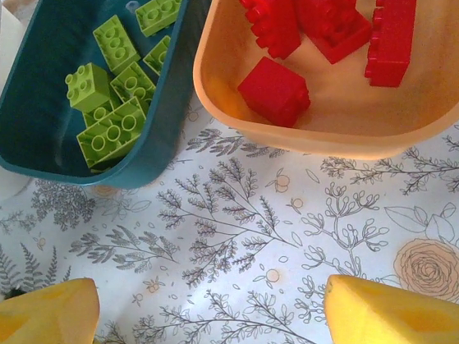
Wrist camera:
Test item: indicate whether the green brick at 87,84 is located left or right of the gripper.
The answer is left.
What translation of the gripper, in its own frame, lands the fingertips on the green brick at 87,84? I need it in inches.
Go 4.0 inches left, 0.9 inches up and 8.3 inches forward.
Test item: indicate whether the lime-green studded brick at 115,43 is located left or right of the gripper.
The answer is left.
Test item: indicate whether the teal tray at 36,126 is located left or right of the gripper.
The answer is left.
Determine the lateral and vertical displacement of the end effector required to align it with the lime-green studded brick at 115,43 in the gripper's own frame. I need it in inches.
It's 3.7 inches left and 2.0 inches up.
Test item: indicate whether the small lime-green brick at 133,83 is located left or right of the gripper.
The answer is left.
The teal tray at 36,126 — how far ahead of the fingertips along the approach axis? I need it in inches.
9.1 inches or so.
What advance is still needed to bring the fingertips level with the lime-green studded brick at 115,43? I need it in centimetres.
Estimated 28.5 centimetres.
